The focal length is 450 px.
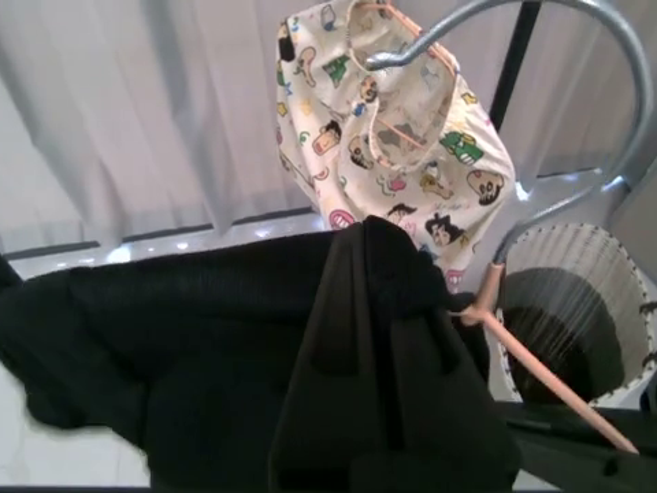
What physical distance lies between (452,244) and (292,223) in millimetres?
1183

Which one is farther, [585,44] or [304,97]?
[585,44]

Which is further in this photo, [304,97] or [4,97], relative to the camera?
[4,97]

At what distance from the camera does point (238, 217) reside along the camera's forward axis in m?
1.667

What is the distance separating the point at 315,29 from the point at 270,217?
1139 mm

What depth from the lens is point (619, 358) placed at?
98.5cm

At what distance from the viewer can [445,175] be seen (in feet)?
1.660

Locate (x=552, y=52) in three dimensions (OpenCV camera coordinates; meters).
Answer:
(0.740, -0.640, 1.460)

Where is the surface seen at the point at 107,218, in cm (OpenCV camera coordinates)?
(-75.8, -9.6, 152.2)

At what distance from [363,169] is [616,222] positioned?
1409 mm

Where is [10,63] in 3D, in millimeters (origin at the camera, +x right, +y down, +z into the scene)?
(-816, -469, 1131)

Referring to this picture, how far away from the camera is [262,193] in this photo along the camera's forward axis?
165.4 cm

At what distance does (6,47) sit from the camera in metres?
1.100

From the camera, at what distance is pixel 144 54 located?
119.4cm

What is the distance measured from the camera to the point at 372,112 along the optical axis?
1.805ft

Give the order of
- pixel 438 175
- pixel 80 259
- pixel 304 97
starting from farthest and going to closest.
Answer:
pixel 80 259
pixel 304 97
pixel 438 175

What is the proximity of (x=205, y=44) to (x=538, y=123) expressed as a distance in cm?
122.1

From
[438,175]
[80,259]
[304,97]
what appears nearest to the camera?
[438,175]

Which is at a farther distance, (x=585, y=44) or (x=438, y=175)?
(x=585, y=44)

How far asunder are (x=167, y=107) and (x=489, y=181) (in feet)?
3.700

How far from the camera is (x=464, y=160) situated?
1.540 feet

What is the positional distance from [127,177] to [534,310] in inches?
53.34

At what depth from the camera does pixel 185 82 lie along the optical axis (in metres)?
1.281
